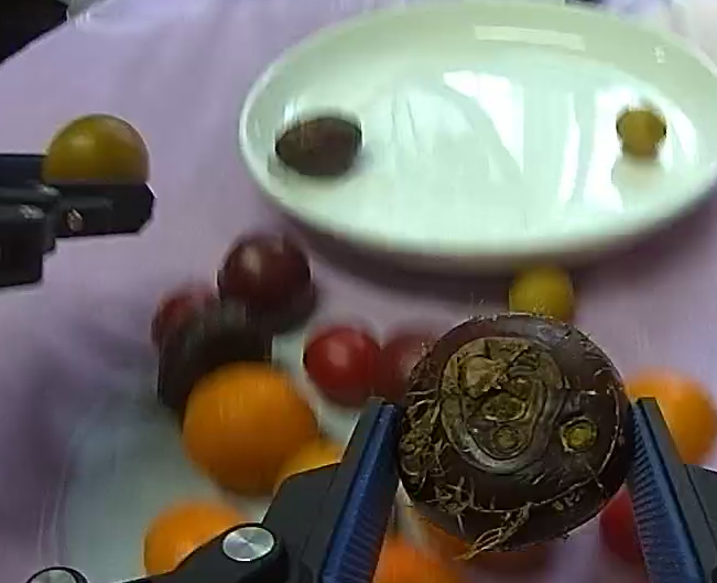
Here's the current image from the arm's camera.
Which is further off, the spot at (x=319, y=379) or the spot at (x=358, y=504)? the spot at (x=319, y=379)
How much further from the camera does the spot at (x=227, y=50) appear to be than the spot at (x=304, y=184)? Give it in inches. ~6.0 inches
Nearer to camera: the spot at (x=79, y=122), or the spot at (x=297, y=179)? the spot at (x=79, y=122)
